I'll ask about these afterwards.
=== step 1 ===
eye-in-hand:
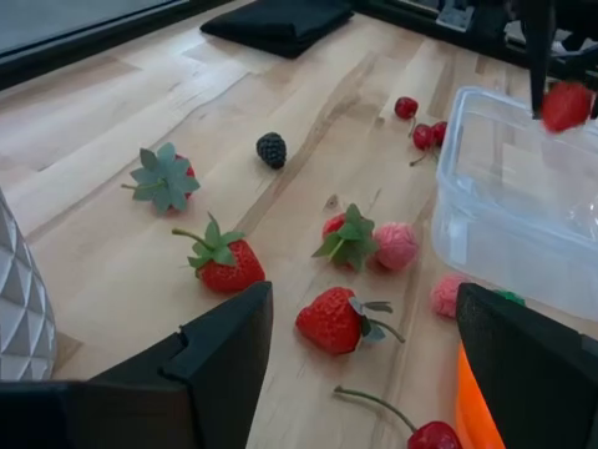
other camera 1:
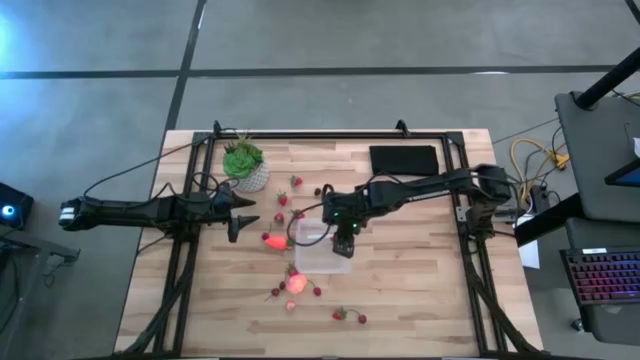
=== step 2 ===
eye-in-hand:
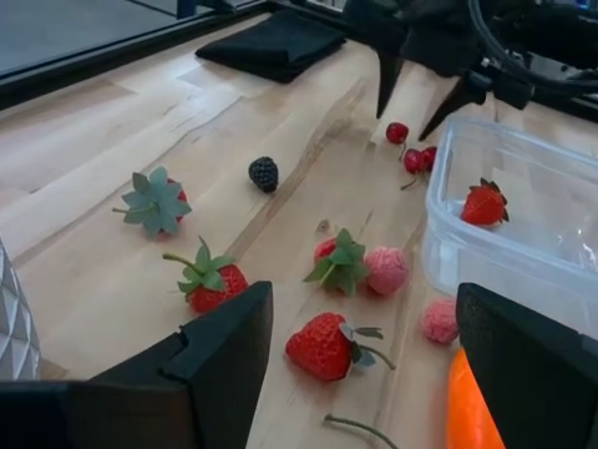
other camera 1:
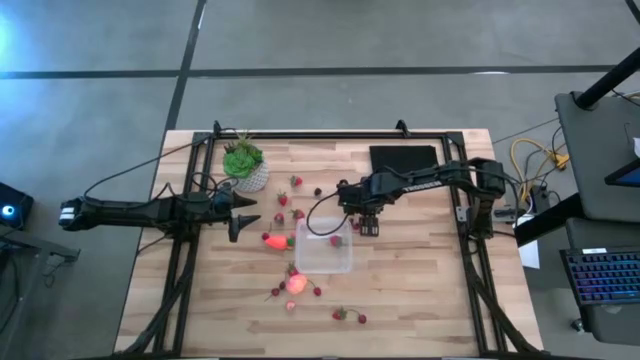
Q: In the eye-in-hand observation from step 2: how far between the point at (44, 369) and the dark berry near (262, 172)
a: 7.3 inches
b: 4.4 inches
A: a
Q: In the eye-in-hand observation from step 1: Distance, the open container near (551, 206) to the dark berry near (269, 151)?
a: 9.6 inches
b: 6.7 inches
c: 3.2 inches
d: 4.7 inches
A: a
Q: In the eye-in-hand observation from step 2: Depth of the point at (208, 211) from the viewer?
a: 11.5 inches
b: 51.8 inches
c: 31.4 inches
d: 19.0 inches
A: a
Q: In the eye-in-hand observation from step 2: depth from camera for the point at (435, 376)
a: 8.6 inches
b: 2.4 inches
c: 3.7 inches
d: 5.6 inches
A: a
